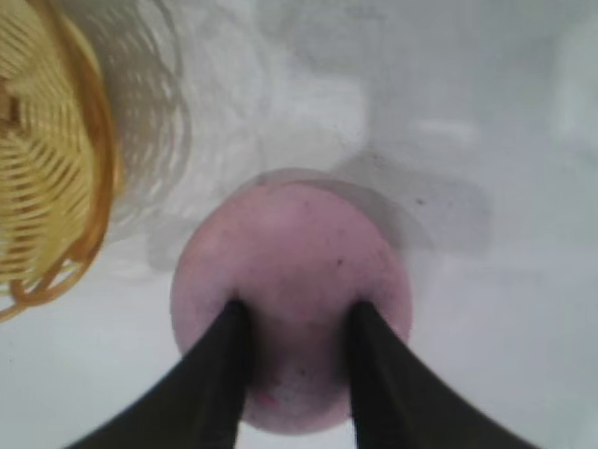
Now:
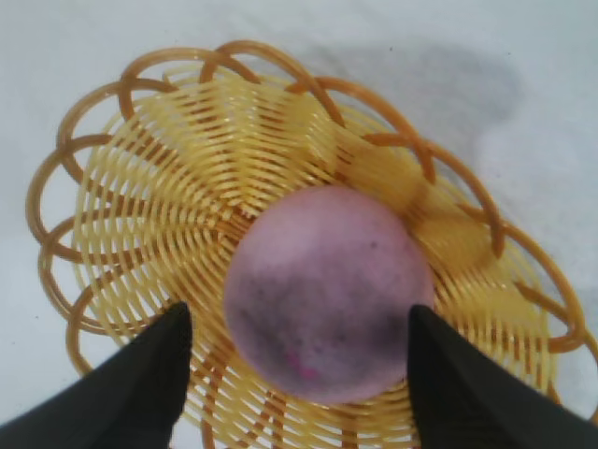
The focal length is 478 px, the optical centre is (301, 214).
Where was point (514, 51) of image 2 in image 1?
out of view
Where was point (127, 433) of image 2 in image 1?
on the gripper
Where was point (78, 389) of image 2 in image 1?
on the gripper
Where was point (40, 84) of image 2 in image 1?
out of view
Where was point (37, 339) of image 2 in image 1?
out of view
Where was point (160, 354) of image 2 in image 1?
on the gripper
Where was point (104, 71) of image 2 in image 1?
out of view
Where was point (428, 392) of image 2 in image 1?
on the gripper
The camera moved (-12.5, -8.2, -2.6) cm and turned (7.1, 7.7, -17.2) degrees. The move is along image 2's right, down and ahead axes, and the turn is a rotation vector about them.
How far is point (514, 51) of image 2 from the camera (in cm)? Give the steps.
Match in image 1: out of view, so can't triangulate
Depth: about 15.2 cm
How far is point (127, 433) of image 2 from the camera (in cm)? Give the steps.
Match in image 1: it moves with the camera, so can't triangulate
Depth: about 8.0 cm
